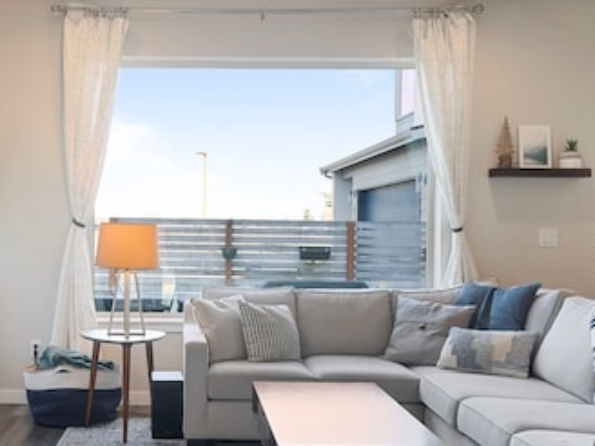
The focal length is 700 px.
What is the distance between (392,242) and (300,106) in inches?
48.1

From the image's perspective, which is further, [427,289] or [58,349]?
[427,289]

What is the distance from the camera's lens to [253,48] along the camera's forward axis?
4936 mm

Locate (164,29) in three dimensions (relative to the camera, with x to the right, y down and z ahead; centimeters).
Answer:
(-93, -134, 482)

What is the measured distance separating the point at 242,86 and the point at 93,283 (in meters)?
1.81

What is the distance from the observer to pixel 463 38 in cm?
498

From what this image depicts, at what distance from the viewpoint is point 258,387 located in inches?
134

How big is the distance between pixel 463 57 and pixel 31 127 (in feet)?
9.76

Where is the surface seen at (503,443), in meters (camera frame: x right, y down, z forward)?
(0.81, 0.88, 2.93)

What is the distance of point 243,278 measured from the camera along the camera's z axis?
5134 mm

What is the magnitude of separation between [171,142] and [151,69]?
1.78 ft

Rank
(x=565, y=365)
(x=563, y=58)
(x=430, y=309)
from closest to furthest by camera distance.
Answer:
1. (x=565, y=365)
2. (x=430, y=309)
3. (x=563, y=58)

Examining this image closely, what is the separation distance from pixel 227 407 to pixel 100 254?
44.9 inches

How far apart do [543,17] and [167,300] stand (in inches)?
129

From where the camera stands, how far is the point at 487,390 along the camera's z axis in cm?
355

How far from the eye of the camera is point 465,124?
16.4 feet

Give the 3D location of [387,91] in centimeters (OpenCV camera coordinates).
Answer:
(64, -96, 536)

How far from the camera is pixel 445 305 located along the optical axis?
4.48m

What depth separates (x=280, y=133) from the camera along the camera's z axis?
5.26 metres

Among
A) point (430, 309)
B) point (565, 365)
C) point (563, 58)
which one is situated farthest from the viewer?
point (563, 58)

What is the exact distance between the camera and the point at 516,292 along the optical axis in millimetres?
4348

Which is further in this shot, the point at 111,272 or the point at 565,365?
the point at 111,272

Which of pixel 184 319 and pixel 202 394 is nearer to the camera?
pixel 202 394
